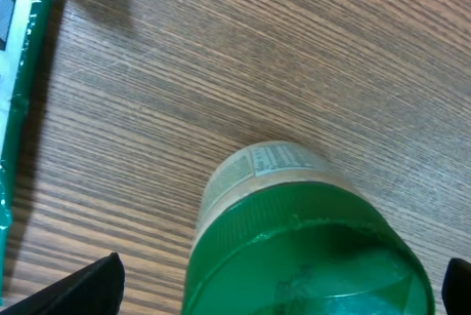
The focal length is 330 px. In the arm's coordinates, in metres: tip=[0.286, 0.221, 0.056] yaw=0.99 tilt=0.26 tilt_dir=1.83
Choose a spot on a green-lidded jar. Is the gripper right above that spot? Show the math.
Green-lidded jar: pixel (305, 271)
Where the gripper would land: (282, 274)
Gap right in the picture ≈ 0.002 m
Gap up in the picture ≈ 0.012 m
Picture right, in the arm's axes = (cos(yaw), sin(yaw)) = (cos(0.99), sin(0.99)) = (0.549, 0.836)
Picture up, in the arm's axes = (-sin(yaw), cos(yaw)) = (-0.836, 0.549)
Move = gap right × picture right + gap up × picture up = 0.002 × (0.549, 0.836) + 0.012 × (-0.836, 0.549) = (-0.009, 0.008) m
Goal = tip + move = (0.286, 0.221) + (-0.009, 0.008) = (0.277, 0.229) m
Length of the move = √((-0.009)² + 0.008²) = 0.012 m
Lined up (within 0.02 m)? 0.012 < 0.02, so yes
